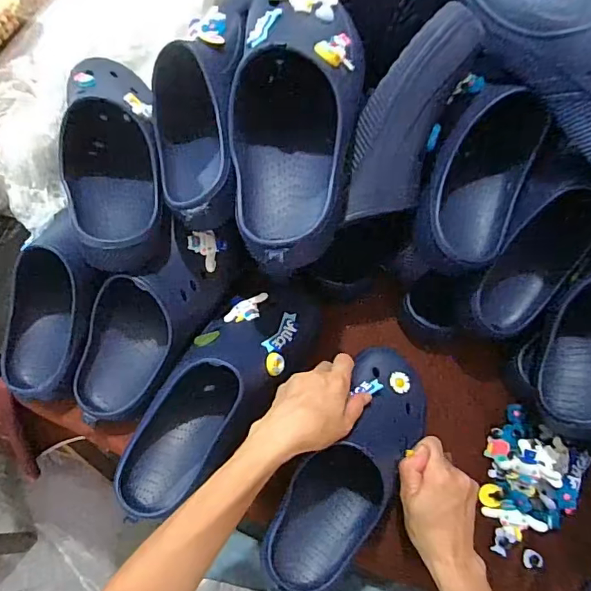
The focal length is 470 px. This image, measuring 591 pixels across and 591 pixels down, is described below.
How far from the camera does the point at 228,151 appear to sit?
0.45 meters

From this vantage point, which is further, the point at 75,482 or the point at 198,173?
the point at 75,482

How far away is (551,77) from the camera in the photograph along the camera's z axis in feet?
1.62

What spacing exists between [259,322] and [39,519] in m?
0.90

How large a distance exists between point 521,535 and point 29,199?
25.68 inches

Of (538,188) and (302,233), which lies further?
(538,188)

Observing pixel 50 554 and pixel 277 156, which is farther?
pixel 50 554

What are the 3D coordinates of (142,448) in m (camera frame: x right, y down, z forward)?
(-0.168, 0.168, 0.480)

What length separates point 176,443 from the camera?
1.605ft

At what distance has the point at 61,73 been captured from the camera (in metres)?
0.56

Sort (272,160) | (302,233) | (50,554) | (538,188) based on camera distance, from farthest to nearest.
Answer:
1. (50,554)
2. (538,188)
3. (272,160)
4. (302,233)

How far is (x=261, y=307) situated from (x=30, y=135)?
1.016 feet

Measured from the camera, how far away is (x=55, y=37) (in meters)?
0.61

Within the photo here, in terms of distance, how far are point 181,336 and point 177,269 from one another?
0.07 metres

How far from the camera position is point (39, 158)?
20.41 inches

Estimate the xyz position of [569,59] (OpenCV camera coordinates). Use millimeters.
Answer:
(235, -198, 477)

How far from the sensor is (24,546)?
0.97m

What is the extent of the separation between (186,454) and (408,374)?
10.23 inches

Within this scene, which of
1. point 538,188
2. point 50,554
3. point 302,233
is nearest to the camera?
point 302,233

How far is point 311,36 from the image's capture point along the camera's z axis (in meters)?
0.48

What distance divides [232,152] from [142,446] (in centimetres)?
31.1

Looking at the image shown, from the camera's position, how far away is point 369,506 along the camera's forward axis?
484 mm

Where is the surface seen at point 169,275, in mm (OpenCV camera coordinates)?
(-136, -17, 496)
